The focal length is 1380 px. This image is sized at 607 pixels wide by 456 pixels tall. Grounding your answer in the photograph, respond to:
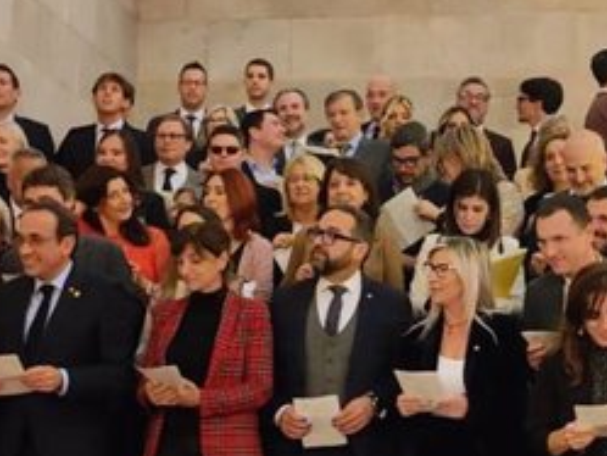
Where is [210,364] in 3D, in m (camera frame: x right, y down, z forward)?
(-0.29, 0.44, 4.47)

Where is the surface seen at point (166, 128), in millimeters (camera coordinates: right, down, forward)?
(-655, -484, 6832)

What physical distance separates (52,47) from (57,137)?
0.63 meters

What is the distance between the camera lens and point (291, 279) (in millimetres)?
4850

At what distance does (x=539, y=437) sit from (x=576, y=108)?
23.2 ft

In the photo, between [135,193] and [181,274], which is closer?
[181,274]

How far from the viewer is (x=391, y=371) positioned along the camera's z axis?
443 cm

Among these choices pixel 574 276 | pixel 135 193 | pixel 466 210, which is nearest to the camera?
pixel 574 276

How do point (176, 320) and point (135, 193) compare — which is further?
point (135, 193)

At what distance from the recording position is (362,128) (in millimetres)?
7765

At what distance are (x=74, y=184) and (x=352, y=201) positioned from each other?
162 cm

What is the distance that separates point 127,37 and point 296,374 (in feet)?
24.3

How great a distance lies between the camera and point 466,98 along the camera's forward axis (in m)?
8.19

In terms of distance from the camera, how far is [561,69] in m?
10.9

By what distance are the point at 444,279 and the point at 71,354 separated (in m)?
1.24

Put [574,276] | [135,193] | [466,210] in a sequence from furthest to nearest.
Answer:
[135,193], [466,210], [574,276]

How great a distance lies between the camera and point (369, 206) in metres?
5.08

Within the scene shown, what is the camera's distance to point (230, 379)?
4.45 metres

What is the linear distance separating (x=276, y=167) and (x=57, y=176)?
82.4 inches

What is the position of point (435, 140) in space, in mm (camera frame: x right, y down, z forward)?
(616, -411, 6438)

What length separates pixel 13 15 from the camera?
9.35m

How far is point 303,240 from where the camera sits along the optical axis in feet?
15.9
